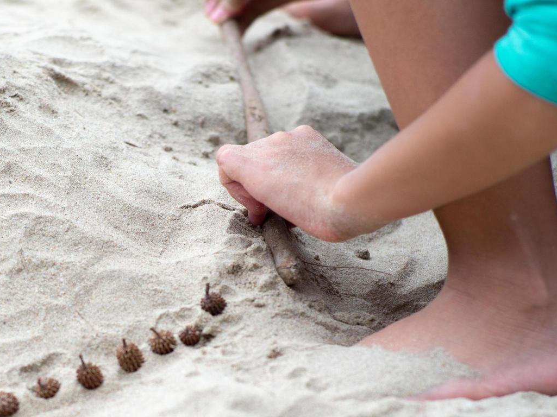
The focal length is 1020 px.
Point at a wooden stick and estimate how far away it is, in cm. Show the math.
Pixel: (259, 131)
Opposite edges: (230, 19), (292, 284)
Span in pixels = sqrt((292 - 230)^2 + (284 - 19)^2) = 272 px
Real span ≈ 22.0 cm
Depth = focal length * real span / span in pixels = 1020 * 22.0 / 272 = 82.5 cm
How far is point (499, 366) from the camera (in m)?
0.569
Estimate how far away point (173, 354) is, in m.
0.592
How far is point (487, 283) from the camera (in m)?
0.592
